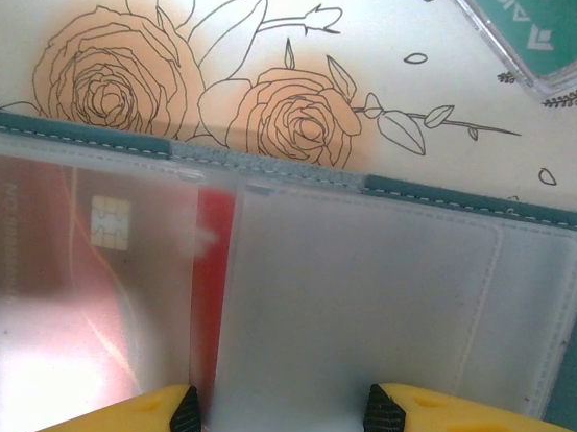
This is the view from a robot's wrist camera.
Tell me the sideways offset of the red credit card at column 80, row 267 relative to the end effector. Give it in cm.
4.5 cm to the left.
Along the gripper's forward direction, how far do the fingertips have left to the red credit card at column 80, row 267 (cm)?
Around 0.8 cm.
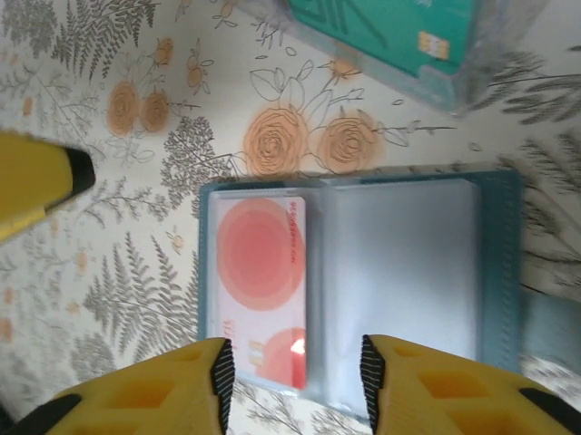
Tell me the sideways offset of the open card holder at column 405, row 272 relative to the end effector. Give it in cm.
4.2 cm to the right.
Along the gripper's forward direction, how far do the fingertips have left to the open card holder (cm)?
Around 4.3 cm.
